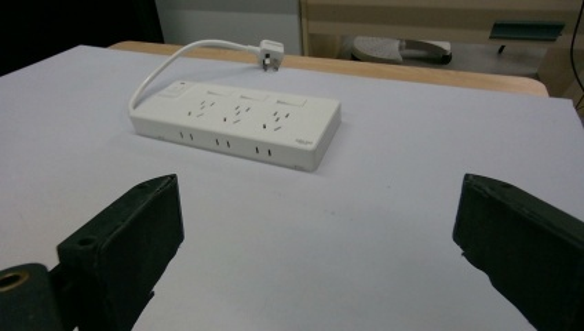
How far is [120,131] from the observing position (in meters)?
0.341

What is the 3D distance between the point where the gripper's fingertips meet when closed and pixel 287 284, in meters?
0.100

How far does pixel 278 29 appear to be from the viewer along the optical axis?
1524 mm

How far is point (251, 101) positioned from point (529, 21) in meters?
1.369

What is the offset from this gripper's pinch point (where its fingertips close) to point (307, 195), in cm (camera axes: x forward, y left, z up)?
(13.0, -0.4, -1.8)

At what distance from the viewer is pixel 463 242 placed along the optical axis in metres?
0.088

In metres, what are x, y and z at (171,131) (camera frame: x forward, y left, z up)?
(0.307, 0.123, 0.034)

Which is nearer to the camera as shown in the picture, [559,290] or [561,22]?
[559,290]

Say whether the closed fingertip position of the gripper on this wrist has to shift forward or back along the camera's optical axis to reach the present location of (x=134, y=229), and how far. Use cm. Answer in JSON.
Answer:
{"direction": "back", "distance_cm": 4.4}

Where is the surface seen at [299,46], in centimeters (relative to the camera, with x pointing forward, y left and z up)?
(154.0, -4.2, 61.2)

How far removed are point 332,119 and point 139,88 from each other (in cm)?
26.8

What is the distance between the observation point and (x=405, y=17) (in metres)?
1.324

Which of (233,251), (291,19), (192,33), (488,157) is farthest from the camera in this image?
(192,33)

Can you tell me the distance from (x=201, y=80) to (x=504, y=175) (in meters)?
0.378

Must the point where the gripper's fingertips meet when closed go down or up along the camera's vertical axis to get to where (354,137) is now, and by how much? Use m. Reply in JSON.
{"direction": "up", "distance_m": 0.034}

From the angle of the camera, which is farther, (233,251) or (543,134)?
(543,134)

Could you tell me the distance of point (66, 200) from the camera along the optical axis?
259 mm

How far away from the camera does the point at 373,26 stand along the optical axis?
1399 millimetres

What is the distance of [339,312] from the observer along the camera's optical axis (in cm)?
17.1

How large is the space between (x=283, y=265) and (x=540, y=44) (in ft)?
4.885

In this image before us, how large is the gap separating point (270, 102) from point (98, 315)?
27.2 cm

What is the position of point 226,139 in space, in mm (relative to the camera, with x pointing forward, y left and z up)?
(283, 61, 24)

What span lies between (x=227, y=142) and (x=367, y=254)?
0.162 m

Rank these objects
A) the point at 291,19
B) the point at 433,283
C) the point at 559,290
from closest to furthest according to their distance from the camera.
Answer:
1. the point at 559,290
2. the point at 433,283
3. the point at 291,19

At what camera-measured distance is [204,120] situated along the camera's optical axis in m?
0.297

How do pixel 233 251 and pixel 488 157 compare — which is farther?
pixel 488 157

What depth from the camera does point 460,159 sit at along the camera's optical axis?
0.854ft
